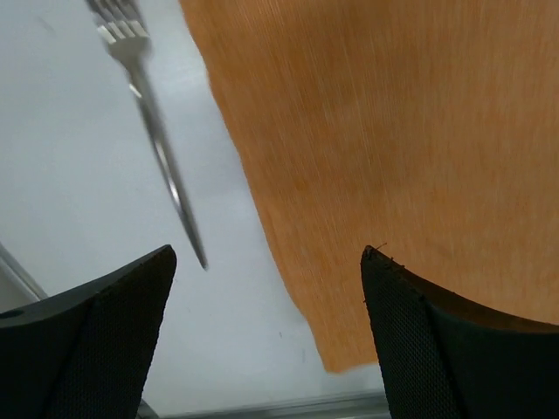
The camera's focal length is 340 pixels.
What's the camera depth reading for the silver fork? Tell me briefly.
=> The camera is 9.3 inches from the silver fork.
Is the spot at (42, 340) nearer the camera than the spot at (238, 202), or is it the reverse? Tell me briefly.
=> The nearer one is the spot at (42, 340).
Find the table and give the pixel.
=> (71, 175)
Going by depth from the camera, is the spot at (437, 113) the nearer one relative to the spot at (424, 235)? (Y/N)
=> Y
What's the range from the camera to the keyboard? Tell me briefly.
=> I don't see a keyboard.
